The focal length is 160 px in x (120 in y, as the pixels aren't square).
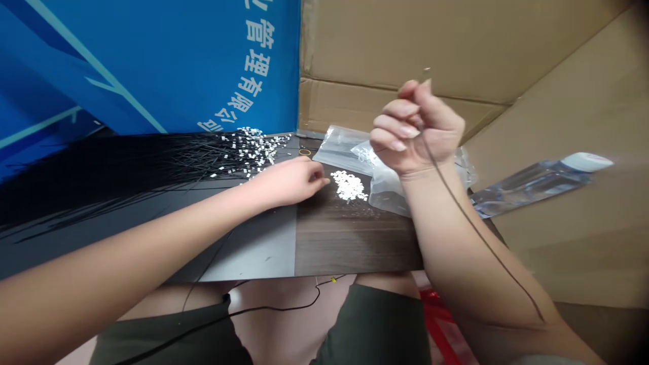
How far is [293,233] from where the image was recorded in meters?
0.259

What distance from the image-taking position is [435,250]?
209 mm

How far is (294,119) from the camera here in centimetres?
45.0

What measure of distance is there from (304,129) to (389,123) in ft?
1.069

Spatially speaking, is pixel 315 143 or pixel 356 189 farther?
pixel 315 143

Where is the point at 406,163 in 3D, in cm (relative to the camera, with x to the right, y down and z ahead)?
(11.3, -3.4, 20.5)

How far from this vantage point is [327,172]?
0.377 metres

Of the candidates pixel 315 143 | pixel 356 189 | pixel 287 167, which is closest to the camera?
pixel 287 167

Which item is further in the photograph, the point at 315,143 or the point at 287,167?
the point at 315,143

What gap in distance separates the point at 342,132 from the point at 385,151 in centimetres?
25.3

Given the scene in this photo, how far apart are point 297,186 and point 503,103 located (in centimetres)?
47.8

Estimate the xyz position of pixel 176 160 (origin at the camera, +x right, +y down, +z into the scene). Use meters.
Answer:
(-0.285, -0.062, 0.323)

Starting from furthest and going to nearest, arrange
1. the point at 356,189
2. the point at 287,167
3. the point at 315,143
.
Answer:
1. the point at 315,143
2. the point at 356,189
3. the point at 287,167

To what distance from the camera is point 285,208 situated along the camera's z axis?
0.292 meters

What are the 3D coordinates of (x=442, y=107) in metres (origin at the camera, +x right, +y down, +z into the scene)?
(0.119, -0.097, 0.154)

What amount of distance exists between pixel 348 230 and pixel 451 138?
213mm

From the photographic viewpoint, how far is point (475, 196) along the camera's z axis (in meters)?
0.309

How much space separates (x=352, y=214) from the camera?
11.72 inches

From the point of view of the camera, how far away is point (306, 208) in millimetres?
301

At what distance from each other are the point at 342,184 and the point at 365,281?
276 mm

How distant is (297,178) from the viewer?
216 millimetres

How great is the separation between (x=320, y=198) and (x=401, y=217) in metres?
0.159
